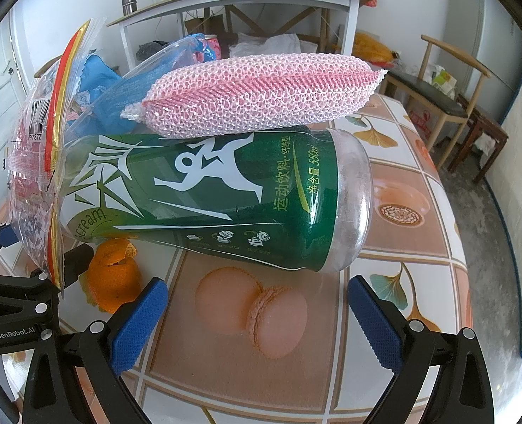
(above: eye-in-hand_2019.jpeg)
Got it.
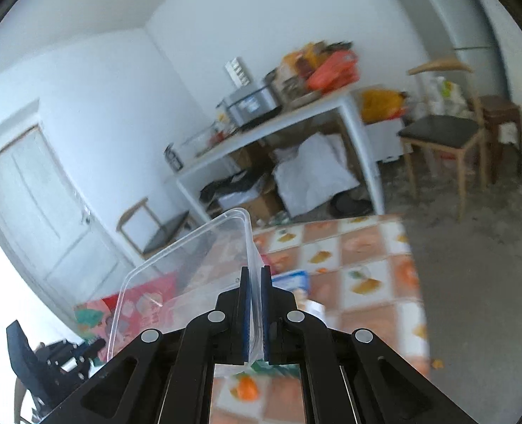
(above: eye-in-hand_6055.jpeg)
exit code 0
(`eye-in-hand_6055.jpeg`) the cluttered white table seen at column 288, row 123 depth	34.2 inches
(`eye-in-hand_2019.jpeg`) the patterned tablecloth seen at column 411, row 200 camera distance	6.0 inches
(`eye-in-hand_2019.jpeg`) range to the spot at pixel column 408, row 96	37.0 inches
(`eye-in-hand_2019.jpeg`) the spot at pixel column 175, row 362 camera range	3.7 inches
